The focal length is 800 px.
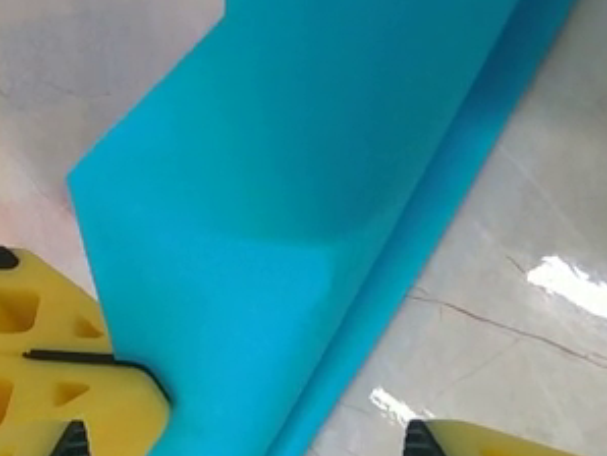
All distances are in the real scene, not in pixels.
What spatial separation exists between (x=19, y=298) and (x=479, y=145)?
91mm

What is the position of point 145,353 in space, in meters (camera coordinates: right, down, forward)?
(-0.027, 0.021, 0.137)

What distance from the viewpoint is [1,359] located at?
137 mm

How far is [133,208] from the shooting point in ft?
0.374

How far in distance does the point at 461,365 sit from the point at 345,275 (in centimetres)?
2.6

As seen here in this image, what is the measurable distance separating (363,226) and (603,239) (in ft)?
0.099

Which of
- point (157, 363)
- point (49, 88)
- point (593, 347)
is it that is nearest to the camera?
point (593, 347)

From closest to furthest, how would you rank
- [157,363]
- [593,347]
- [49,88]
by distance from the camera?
[593,347], [157,363], [49,88]

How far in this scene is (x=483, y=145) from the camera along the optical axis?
0.108 metres

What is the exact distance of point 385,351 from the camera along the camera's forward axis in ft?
0.461

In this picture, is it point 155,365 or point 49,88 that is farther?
point 49,88

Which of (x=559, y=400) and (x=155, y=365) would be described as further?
(x=155, y=365)

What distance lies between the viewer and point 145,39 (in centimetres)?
16.9

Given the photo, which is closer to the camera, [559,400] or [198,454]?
[559,400]

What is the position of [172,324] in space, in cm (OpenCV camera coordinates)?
(-2.1, 1.6, 13.0)

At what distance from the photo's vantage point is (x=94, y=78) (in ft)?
0.632

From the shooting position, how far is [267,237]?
11.3cm

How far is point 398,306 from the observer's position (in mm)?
133

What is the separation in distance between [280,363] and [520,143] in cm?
5.2

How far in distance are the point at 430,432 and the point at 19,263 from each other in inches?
3.77

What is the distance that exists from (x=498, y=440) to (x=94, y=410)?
73mm

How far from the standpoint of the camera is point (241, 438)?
148 millimetres

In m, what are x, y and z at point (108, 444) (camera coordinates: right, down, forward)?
(-0.033, 0.037, 0.138)
